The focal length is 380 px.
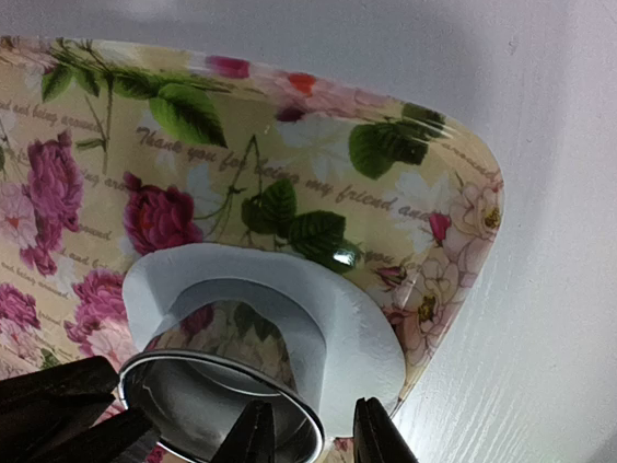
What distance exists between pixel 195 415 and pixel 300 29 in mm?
126

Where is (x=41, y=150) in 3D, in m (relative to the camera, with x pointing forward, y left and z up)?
(0.110, 0.096, 0.028)

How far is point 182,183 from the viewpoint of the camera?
0.358 feet

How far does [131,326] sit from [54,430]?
7.9cm

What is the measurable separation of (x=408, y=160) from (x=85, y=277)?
12.7 centimetres

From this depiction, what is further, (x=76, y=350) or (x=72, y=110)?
(x=76, y=350)

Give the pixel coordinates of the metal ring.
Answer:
(206, 397)

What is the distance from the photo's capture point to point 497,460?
165 mm

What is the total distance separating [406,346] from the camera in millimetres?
118

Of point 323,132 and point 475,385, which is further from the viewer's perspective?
point 475,385

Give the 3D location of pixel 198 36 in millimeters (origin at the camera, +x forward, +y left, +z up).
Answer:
(90, 30, 53)

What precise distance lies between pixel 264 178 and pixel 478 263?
0.063 metres

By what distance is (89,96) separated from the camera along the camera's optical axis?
10.0cm

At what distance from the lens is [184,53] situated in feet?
0.257

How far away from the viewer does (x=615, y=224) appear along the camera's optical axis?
0.321 ft

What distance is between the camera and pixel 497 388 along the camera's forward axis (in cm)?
13.7

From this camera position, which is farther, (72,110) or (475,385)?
(475,385)

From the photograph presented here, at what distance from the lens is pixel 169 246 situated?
0.120 m
